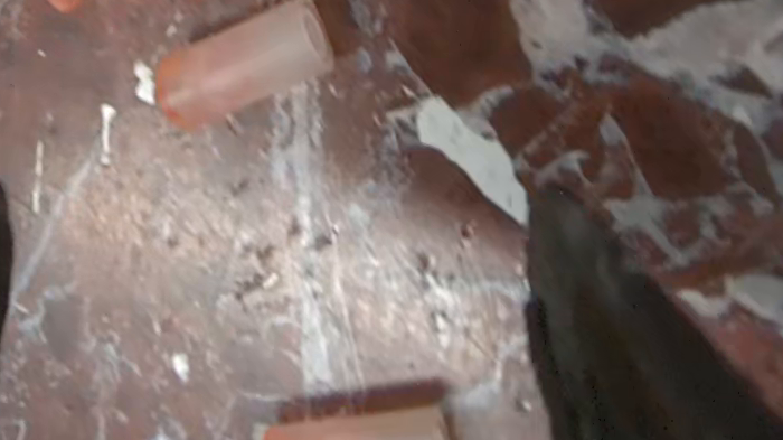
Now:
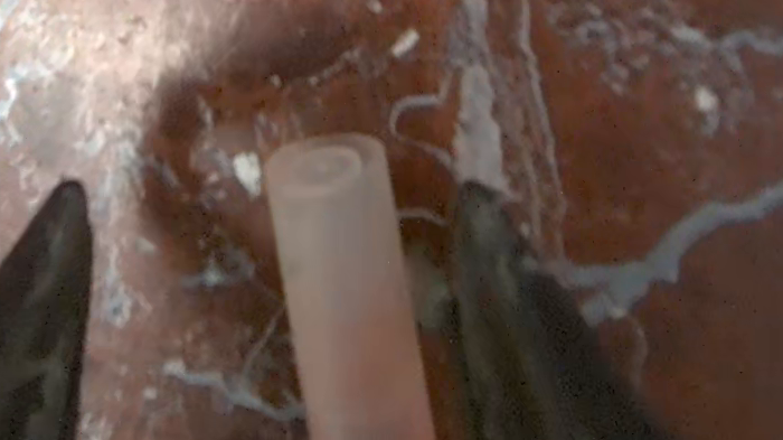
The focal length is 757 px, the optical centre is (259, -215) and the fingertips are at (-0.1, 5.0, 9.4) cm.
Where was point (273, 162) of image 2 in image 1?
[196, 363]
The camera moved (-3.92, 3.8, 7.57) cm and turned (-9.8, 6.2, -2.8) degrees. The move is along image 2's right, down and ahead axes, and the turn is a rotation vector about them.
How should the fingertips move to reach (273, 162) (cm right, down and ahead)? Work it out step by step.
Same point in image 1: (196, 363)
Lens distortion: small
Without the rotation = (196, 363) rotated by (9.8, -6.2, 2.8) degrees = (100, 182)
Disparity in x = 100 − 273 = -173 px
Pixels from centre = 100 − 259 = -159 px
Depth = (focal length × move right − pixels from centre × move ahead) / disparity = (757 × (-3.92) − (-159) × 7.57) / (-173) = (-2967.44 − (-1203.63)) / (-173) = -1763.81 / (-173) = 10.2 cm
Right of the camera ≈ 0.2 cm
Down from the camera ≈ 4.7 cm
Offset = (right, down, depth) − fingertips = (0.2, 4.7, 10.2) − (-0.1, 5.0, 9.4) = (0.3, -0.3, 0.8) cm
Is that point where the fingertips would close? maybe
